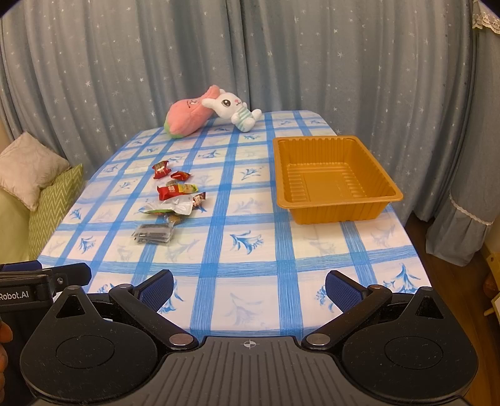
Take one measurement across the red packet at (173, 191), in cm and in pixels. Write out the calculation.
True size ≈ 8.9 cm
Endpoints: (158, 194), (197, 187)
Apparent size = sqrt((197 - 158)^2 + (194 - 187)^2) = 40 px
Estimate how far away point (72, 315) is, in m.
0.06
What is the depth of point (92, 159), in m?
1.13
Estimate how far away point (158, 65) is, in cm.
80.7
